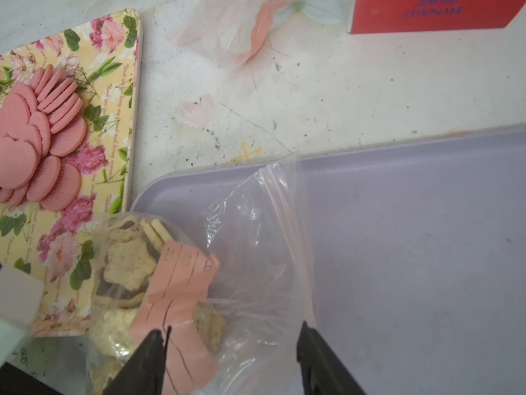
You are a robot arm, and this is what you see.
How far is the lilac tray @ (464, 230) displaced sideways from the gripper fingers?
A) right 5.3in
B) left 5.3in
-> A)
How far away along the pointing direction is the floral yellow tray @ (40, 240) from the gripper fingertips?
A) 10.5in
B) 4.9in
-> B)
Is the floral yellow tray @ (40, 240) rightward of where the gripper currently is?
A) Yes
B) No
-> B)
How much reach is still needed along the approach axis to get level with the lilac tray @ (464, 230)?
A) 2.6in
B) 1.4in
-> A)
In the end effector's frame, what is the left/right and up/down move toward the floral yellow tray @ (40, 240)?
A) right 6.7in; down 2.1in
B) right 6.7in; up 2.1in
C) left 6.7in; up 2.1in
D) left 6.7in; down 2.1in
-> D)
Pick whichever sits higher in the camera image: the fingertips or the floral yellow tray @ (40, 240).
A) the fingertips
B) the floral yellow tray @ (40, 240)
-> B)
